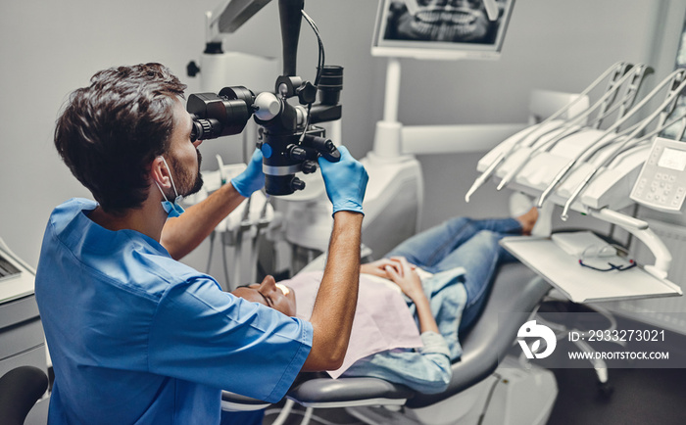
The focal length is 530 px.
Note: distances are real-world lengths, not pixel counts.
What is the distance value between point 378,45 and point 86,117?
1.40 meters

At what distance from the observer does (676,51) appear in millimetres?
2340

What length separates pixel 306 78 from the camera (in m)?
1.05

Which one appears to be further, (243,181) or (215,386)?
(243,181)

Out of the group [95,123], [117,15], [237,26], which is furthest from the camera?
[117,15]

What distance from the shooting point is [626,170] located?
1.50 metres

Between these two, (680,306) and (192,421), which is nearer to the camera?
(192,421)

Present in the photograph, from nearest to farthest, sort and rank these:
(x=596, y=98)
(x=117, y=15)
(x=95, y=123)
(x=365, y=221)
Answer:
(x=95, y=123)
(x=117, y=15)
(x=365, y=221)
(x=596, y=98)

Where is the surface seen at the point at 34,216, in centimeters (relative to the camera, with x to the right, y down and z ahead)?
(-101, 1, 173)

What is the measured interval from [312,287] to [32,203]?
0.96 metres

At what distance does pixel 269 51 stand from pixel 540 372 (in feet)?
5.27

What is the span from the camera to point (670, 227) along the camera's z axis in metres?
2.28

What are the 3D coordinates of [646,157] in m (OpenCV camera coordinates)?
(0.88, -0.16, 1.54)

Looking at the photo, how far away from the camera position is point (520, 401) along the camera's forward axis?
1.78m

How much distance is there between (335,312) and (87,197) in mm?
1253

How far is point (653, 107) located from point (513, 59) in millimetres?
685

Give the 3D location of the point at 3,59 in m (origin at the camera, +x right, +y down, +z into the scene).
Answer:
(-1.00, -0.45, 1.56)

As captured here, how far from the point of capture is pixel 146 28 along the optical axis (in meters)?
1.82

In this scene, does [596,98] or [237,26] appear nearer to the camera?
[237,26]

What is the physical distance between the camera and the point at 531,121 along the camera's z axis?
2357 mm

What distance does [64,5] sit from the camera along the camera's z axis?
164cm

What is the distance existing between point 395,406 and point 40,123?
4.57ft

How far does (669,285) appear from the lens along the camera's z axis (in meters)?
1.50
